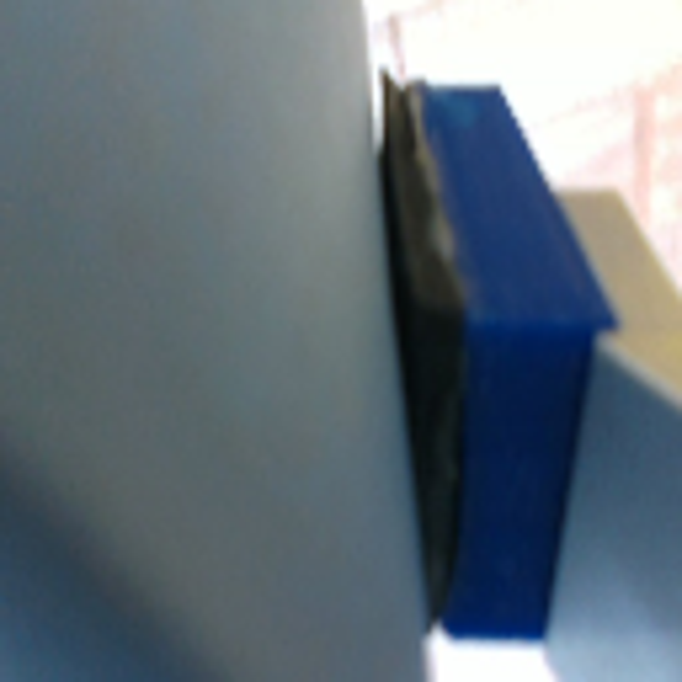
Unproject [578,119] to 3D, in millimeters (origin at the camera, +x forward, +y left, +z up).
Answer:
(210, -75, 52)

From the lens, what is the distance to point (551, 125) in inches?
8.28

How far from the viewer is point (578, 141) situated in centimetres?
21.2

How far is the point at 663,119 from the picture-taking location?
209 mm

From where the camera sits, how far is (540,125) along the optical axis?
0.690 feet

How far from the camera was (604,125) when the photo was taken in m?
0.210

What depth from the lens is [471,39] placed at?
201 mm

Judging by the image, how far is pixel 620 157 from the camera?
214 mm

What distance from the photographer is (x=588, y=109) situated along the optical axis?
0.683ft

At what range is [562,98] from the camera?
0.207m
